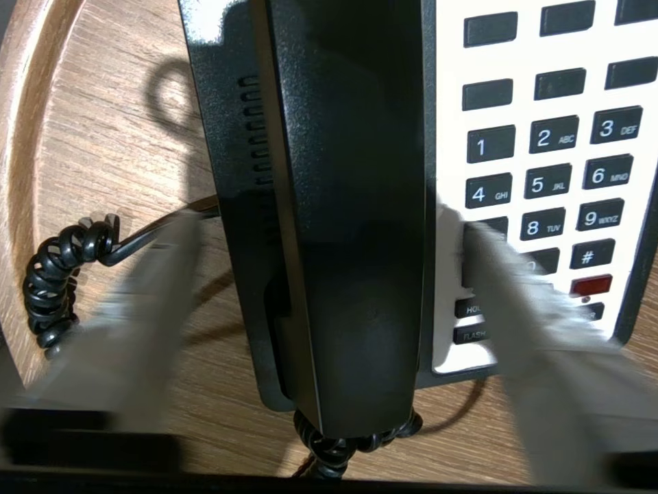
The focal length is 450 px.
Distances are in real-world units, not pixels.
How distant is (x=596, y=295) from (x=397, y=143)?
4.30 inches

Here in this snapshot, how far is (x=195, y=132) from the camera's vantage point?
17.3cm

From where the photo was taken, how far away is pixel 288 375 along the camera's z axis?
157mm

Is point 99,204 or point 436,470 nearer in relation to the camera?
point 99,204

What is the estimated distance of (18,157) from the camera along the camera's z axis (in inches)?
6.51

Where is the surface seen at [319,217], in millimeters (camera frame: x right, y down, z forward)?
(-3, -8, 119)

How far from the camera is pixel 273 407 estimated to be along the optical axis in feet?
0.58

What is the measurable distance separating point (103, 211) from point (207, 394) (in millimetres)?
99

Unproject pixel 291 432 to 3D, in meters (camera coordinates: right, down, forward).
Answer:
(-0.019, 0.095, 0.227)

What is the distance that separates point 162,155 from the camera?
0.573 ft

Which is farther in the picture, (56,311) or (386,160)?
(56,311)

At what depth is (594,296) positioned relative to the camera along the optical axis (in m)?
0.17

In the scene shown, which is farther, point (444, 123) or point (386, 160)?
point (444, 123)

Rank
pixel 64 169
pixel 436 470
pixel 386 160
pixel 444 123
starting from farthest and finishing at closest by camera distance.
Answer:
pixel 436 470 → pixel 64 169 → pixel 444 123 → pixel 386 160

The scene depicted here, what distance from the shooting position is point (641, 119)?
0.15m

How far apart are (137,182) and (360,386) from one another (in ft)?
0.39

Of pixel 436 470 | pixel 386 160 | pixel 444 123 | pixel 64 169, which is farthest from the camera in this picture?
pixel 436 470

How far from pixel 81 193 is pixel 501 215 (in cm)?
16.0

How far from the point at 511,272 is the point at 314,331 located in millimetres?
55

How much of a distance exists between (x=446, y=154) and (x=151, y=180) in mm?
115

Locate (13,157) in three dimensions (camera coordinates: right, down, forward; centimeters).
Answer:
(-12.4, -3.5, 16.5)

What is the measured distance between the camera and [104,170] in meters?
0.17

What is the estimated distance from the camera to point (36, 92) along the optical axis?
0.527 feet
